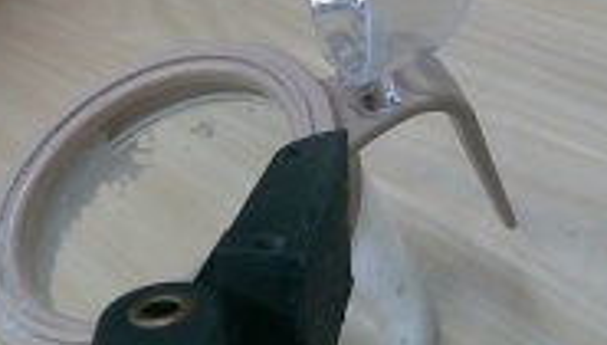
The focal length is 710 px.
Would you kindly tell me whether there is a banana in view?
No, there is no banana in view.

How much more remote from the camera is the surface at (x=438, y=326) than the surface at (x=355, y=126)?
62 mm.

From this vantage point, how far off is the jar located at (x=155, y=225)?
274 mm.

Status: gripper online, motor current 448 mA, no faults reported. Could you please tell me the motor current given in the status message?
448 mA

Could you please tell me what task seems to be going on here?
Handling a lidded container

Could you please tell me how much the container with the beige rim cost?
The photo can't tell me that

